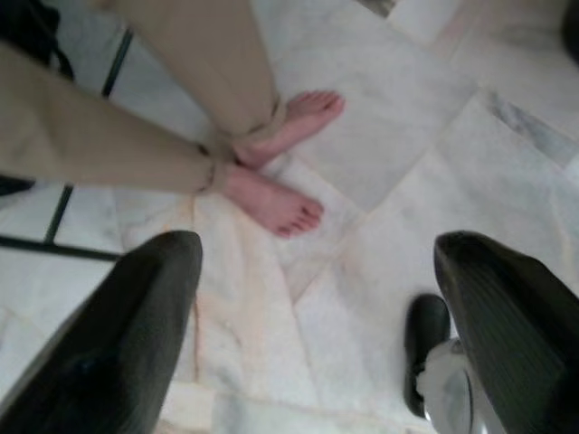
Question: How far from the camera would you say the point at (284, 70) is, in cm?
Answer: 77.1 centimeters

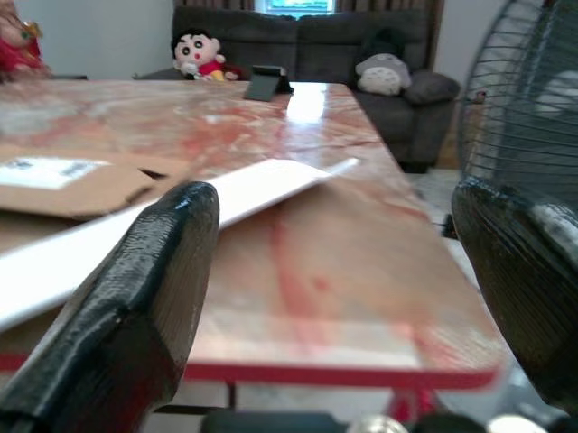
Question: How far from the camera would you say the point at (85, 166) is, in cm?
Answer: 40.5 centimeters

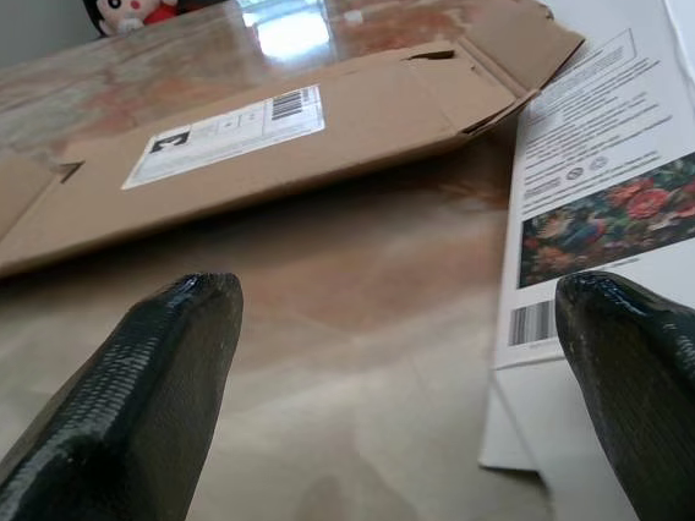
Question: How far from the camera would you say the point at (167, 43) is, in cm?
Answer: 64.9 centimeters

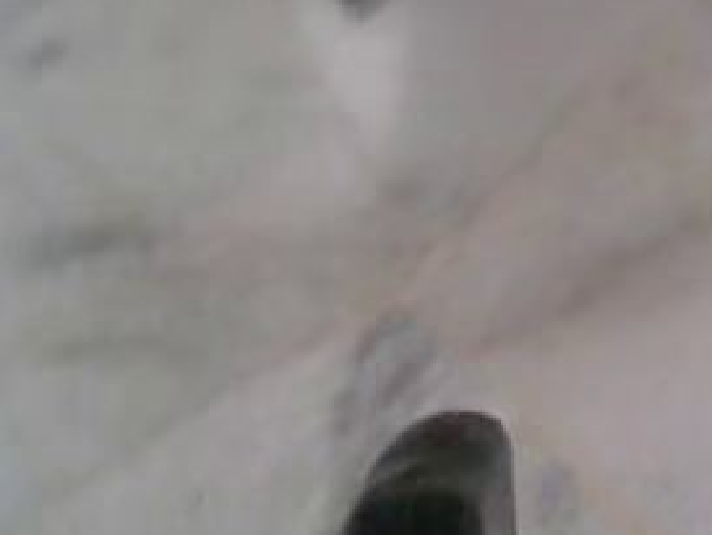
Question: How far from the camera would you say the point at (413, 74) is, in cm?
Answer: 86.4 centimeters

